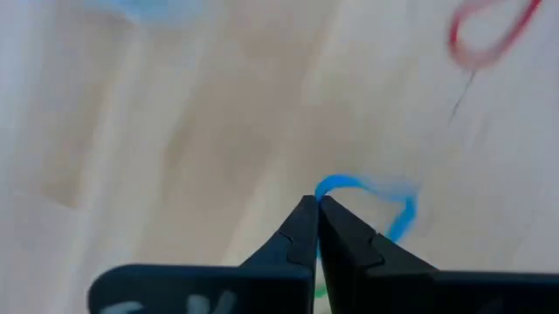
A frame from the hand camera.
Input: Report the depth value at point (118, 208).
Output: approximately 16.4 centimeters
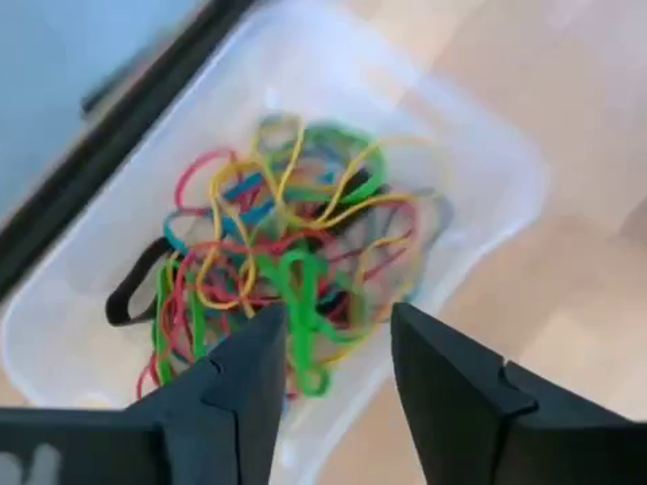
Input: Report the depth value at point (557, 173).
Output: approximately 25.4 centimeters
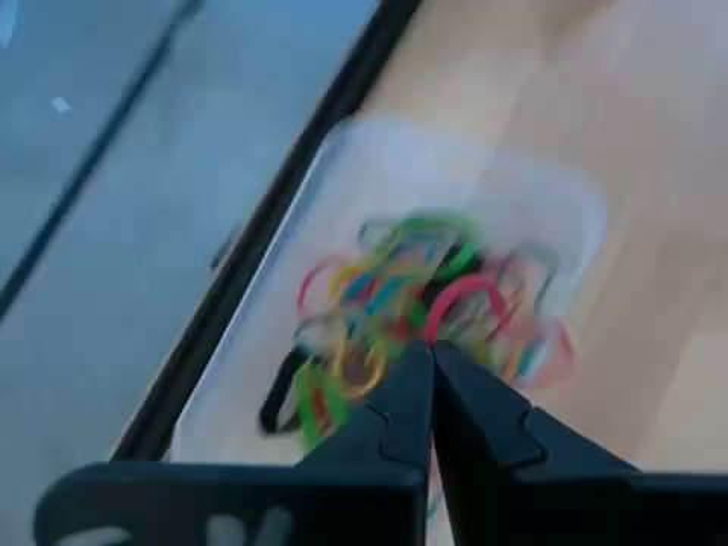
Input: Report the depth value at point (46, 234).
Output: approximately 139.6 centimeters
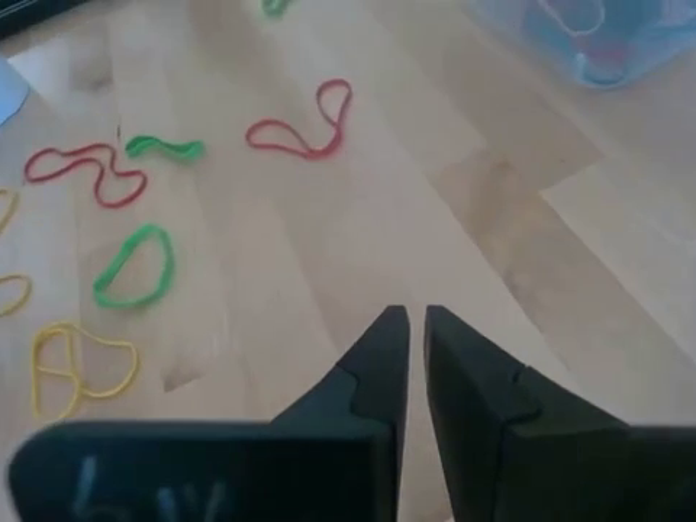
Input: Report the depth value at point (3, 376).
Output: approximately 29.2 centimeters
